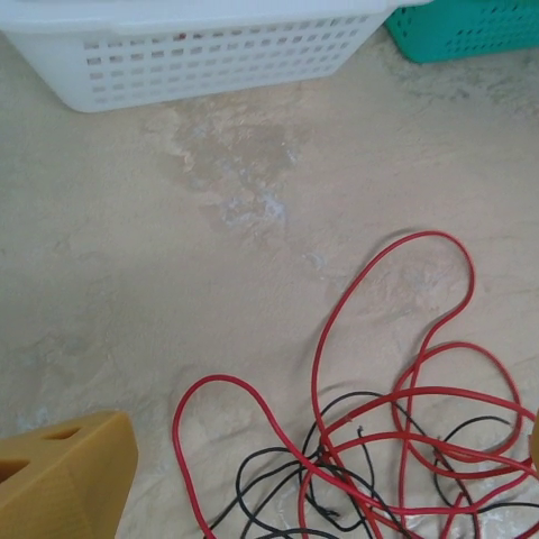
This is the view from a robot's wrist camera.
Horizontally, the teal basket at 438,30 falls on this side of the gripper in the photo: right
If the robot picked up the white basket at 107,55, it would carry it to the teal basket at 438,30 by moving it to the right in the frame.
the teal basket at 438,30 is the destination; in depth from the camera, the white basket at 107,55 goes farther
